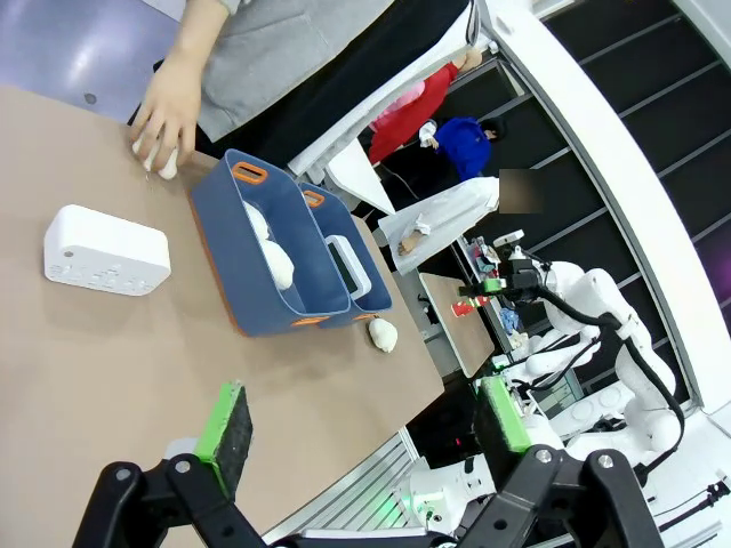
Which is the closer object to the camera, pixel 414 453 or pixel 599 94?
pixel 414 453

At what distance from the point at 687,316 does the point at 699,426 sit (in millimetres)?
1145

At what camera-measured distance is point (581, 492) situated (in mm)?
94

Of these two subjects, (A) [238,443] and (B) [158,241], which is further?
(B) [158,241]

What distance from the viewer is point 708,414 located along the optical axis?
9.842 ft

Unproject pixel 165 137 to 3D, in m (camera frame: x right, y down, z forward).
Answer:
(-0.279, -0.199, 0.507)

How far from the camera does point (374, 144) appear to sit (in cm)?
258.0

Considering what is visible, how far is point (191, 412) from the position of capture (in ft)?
1.360

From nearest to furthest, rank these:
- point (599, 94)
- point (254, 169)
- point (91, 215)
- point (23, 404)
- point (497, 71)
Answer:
point (23, 404), point (91, 215), point (254, 169), point (599, 94), point (497, 71)

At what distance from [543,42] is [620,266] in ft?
8.543

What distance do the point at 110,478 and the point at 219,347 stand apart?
437mm

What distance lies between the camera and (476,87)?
420.0cm

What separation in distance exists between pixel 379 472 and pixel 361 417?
313 mm

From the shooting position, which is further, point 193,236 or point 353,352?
point 353,352

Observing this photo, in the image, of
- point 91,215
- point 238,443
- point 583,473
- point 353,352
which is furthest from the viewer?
point 353,352

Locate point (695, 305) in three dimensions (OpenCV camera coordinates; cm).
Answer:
(338.5, 26.0, 328.1)

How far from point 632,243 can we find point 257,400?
432.8 centimetres

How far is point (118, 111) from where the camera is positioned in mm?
1655

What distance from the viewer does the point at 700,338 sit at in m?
3.225

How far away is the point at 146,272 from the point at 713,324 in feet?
15.565

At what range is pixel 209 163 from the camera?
2.239ft

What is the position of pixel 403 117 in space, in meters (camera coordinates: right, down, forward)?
(0.241, -1.019, 2.442)

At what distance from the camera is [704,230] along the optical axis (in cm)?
323.3
